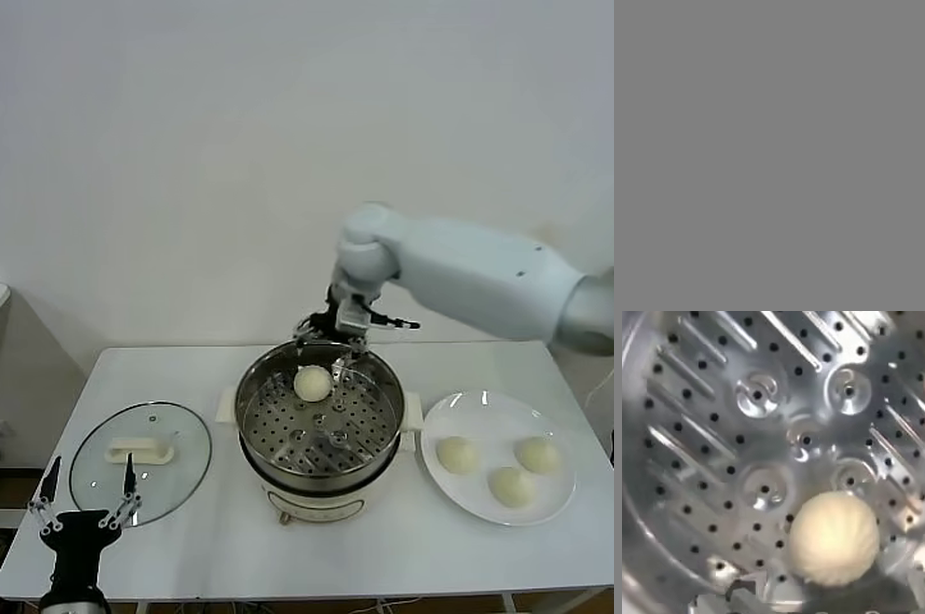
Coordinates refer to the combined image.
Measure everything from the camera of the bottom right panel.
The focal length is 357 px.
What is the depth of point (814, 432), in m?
0.284
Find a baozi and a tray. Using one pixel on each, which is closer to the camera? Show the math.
Baozi: at (833, 540), depth ≈ 24.7 cm
Tray: at (799, 422), depth ≈ 28.0 cm
Comparison: 24.7 < 28.0
Closer: baozi
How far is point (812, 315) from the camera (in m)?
0.264
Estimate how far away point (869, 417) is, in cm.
29.3
